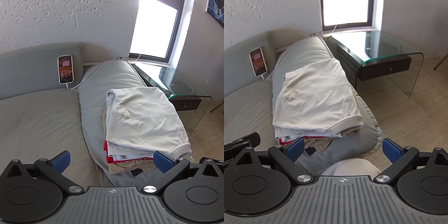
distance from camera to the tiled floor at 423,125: 33.4 in
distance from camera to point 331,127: 11.6 in
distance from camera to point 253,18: 21.9 in
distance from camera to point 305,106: 13.7 in
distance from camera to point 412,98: 40.1 in
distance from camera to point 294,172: 2.5 in
